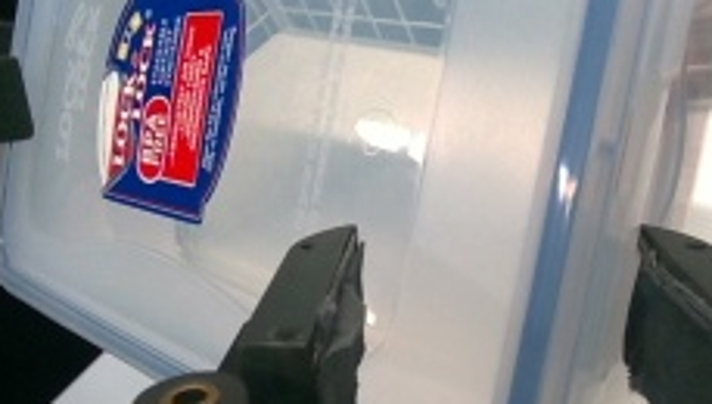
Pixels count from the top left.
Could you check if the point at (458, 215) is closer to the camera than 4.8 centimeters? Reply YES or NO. NO
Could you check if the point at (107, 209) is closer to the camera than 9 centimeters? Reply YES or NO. NO
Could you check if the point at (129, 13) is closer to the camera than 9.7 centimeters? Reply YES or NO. NO
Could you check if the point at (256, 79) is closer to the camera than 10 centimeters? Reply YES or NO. NO
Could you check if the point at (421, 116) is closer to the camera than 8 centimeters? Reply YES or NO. NO
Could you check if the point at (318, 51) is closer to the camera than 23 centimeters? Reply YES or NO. YES
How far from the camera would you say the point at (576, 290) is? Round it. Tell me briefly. That's 9 centimeters.
